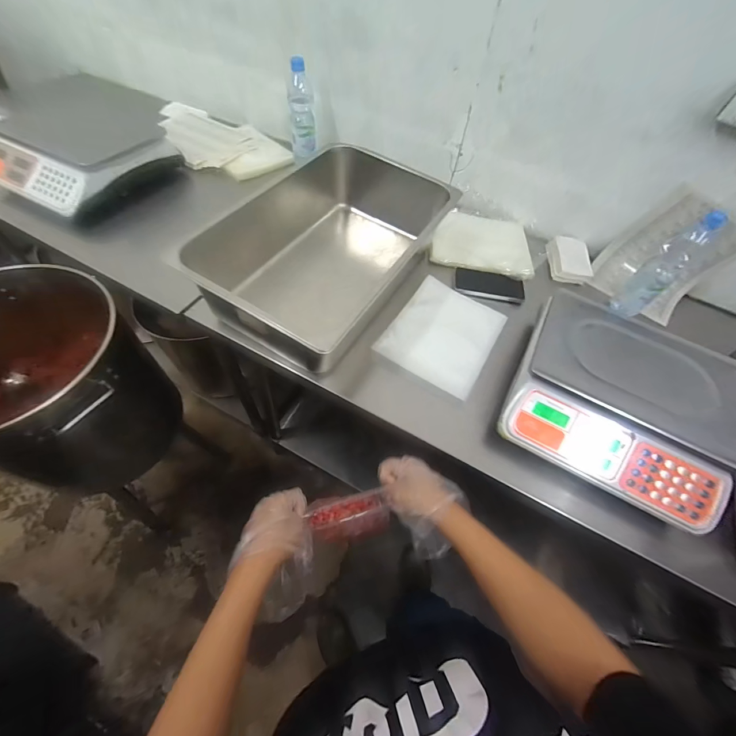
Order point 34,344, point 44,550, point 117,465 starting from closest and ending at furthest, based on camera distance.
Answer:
point 34,344, point 117,465, point 44,550

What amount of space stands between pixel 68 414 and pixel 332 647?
0.946m

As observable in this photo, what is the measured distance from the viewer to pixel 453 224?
2.783 feet

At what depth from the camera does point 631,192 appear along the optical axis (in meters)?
0.716

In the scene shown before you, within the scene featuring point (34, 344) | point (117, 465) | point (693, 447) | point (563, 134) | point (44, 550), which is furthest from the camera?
point (44, 550)

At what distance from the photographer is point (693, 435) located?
1.518 feet

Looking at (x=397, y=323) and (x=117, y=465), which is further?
(x=117, y=465)

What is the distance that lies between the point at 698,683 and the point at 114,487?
1618 millimetres

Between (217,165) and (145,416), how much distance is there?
69.8 centimetres

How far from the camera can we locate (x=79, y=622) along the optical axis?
1014mm

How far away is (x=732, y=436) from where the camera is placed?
472 mm

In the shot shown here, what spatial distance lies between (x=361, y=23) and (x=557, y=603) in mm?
1049

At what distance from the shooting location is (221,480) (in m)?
1.303

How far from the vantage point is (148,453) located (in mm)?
988

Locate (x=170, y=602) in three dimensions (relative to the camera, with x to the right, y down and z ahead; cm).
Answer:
(-62.1, 73.8, 105.1)

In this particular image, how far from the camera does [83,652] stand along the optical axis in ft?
3.054

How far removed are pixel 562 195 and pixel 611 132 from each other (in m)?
0.141

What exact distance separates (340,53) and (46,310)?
90.3 centimetres

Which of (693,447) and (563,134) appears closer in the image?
(693,447)

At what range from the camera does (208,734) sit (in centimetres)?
24.7

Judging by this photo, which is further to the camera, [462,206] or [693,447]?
[462,206]

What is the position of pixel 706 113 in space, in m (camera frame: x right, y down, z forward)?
(0.559, -0.419, 0.560)

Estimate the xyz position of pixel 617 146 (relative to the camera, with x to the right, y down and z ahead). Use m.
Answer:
(0.503, -0.445, 0.685)
